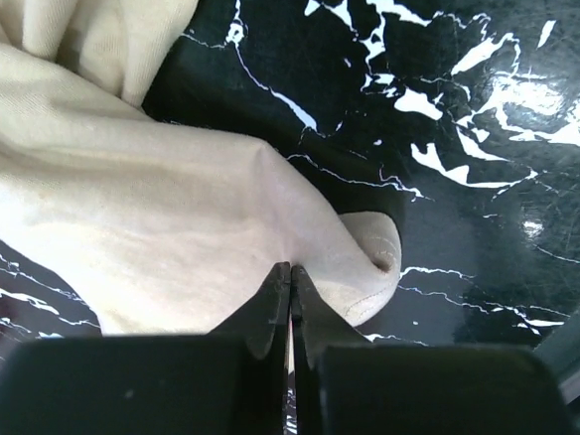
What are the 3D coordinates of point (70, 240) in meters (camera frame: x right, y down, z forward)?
(-0.091, 0.010, 0.161)

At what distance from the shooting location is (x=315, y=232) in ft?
0.445

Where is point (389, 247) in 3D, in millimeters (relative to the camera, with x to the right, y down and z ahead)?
(37, 11, 141)

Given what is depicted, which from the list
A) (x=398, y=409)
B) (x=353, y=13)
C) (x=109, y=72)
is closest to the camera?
(x=398, y=409)

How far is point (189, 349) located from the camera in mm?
33

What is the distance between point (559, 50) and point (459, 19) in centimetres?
2.7

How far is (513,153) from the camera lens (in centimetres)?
11.9

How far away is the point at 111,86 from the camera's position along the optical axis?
0.431 feet

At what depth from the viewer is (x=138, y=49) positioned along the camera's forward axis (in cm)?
12.2

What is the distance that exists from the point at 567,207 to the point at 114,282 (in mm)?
190

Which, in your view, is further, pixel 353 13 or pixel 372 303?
pixel 372 303

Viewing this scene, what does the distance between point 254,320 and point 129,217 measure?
8.1cm

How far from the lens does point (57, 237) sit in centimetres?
16.0

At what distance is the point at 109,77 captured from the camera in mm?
130

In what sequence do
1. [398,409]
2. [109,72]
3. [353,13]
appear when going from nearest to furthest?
[398,409], [353,13], [109,72]

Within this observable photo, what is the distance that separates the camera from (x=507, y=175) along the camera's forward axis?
12.4 cm

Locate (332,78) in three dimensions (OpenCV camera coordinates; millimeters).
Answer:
(13, -43, 121)

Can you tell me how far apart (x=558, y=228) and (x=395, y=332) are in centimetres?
8.8

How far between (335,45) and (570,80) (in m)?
0.065

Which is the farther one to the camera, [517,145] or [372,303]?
[372,303]

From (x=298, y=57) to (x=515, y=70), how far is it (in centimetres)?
6.2

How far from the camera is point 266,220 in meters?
0.148

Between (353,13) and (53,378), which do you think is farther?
(353,13)
